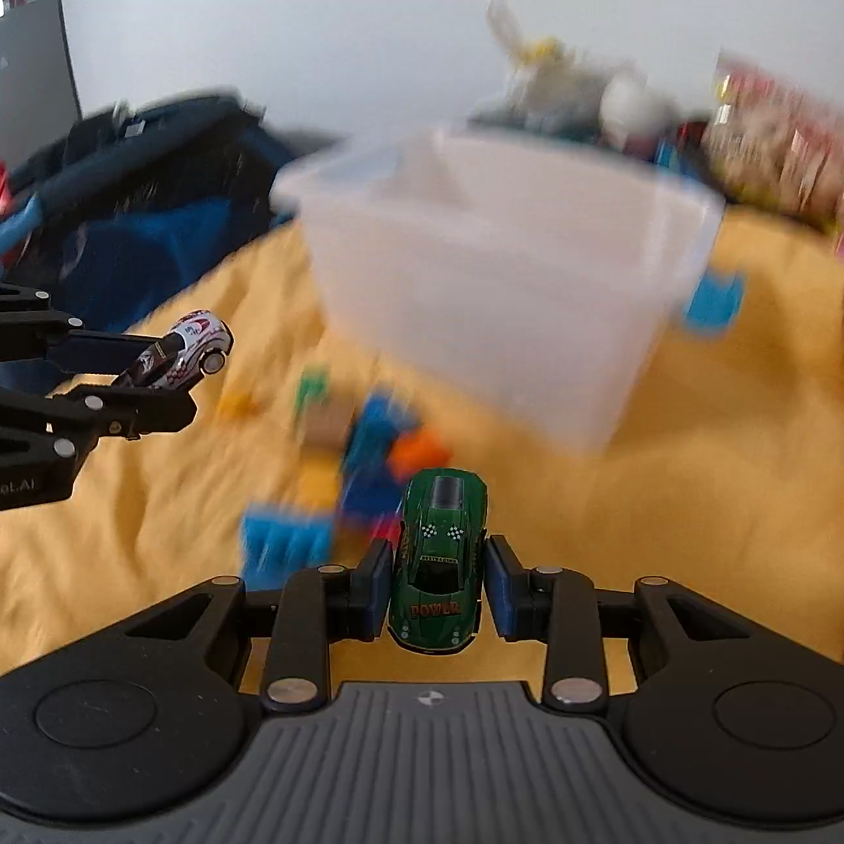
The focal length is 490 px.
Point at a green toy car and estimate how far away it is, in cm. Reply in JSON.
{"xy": [440, 552], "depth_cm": 13.6}
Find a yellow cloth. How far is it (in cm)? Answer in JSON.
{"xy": [703, 487], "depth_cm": 28.0}
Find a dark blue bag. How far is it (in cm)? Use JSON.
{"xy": [138, 214], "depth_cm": 59.0}
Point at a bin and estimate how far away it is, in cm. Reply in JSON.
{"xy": [508, 285], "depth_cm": 23.9}
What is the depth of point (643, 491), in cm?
28.3
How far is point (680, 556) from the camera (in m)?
0.25
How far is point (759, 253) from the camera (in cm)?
34.6
